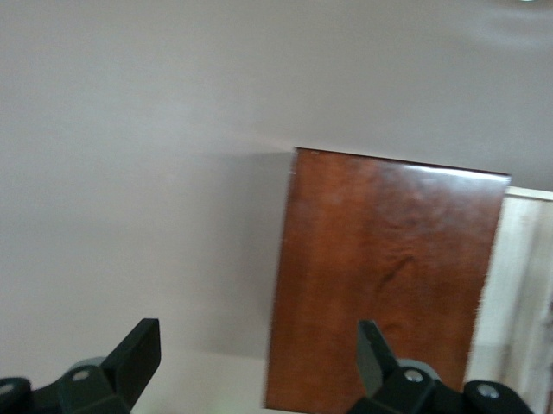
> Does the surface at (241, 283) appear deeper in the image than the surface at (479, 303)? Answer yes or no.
Yes
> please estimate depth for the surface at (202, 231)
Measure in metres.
Approx. 0.631 m
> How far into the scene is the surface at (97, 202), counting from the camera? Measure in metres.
Approx. 0.630 m
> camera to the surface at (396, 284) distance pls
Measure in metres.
Approx. 0.415 m
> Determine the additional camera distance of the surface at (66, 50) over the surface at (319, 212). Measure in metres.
Approx. 0.186 m
